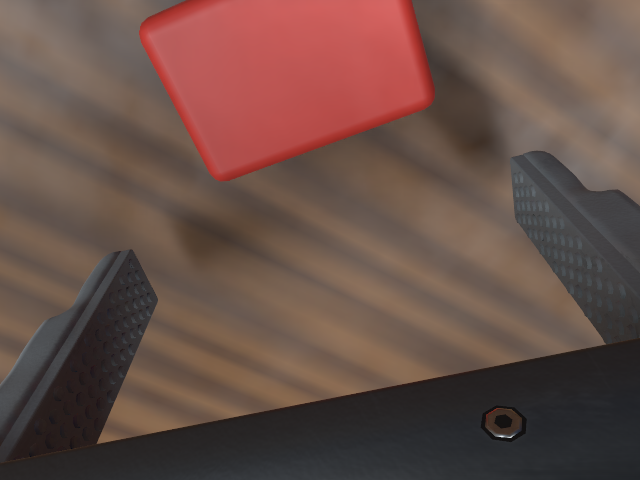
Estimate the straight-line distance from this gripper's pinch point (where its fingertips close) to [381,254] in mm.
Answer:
35

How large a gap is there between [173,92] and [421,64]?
0.057 metres

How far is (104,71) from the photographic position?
0.149m

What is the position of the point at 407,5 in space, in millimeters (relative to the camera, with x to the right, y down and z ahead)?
(19, -51, 112)

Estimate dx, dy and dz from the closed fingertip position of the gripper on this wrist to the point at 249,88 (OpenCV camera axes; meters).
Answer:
(-0.017, -0.033, -0.033)

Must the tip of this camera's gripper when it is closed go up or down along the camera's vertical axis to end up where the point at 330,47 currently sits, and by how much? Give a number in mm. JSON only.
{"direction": "up", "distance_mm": 41}

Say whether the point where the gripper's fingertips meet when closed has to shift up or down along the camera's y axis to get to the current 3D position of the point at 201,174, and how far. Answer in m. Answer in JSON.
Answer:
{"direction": "up", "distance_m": 0.019}

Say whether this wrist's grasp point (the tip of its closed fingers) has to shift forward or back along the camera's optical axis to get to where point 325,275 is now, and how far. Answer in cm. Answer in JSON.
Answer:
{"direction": "forward", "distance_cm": 3.2}

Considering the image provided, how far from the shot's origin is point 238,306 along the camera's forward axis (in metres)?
0.191

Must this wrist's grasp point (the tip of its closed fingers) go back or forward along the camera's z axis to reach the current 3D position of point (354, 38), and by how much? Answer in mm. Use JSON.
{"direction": "back", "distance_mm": 38}

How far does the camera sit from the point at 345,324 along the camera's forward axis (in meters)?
0.195

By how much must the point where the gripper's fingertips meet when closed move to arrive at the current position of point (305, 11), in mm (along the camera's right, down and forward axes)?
(-4, -47, -41)

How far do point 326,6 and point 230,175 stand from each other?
4.6cm

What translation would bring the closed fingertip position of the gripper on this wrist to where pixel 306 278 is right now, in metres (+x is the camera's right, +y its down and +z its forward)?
(-0.005, 0.016, 0.032)

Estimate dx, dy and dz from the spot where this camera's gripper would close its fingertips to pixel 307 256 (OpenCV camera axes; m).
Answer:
(-0.005, 0.008, 0.028)

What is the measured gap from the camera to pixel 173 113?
0.155m

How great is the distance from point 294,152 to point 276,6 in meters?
0.033

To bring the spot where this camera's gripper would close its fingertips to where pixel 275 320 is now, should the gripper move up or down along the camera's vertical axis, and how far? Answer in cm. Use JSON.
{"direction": "down", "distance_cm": 3.2}

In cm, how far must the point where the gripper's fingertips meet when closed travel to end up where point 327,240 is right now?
2.5

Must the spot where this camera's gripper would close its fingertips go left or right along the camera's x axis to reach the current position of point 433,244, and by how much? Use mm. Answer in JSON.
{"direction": "right", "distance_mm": 39}
